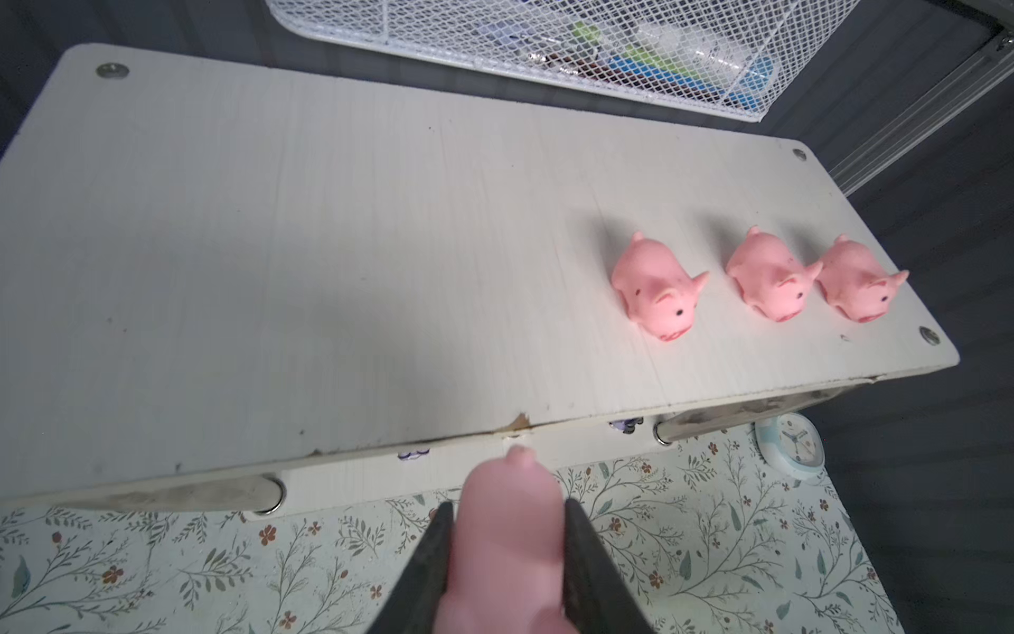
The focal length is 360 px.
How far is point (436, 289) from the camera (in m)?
0.162
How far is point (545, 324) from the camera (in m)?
0.168
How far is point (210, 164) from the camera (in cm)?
16.2
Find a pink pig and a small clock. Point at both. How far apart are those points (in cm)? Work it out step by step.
Pink pig: at (660, 294), depth ≈ 16.0 cm
Small clock: at (790, 443), depth ≈ 56.4 cm
Difference in the image plane ≈ 42.8 cm
Depth difference = 56.4 - 16.0 = 40.4 cm
Straight-line distance = √(difference in the image plane² + depth difference²) = √(42.8² + 40.4²) = 58.9 cm
